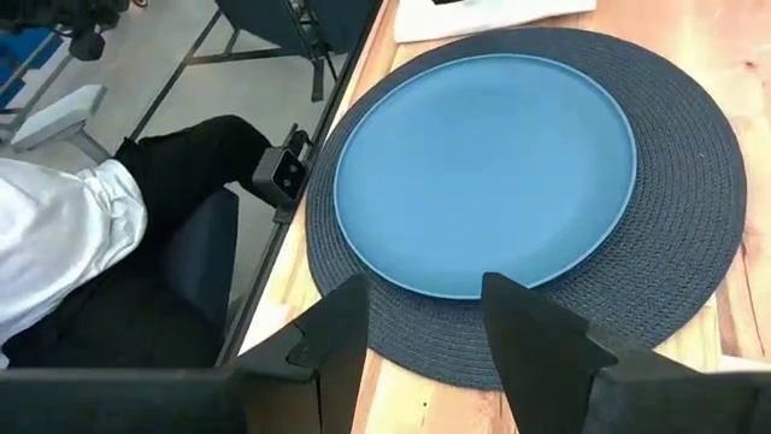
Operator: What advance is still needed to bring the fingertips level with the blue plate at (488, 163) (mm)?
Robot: around 267 mm
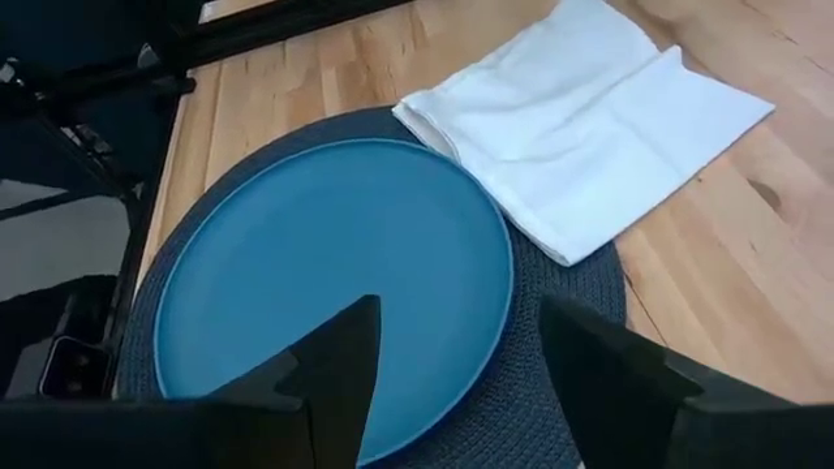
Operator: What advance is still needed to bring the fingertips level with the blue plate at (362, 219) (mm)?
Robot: around 237 mm
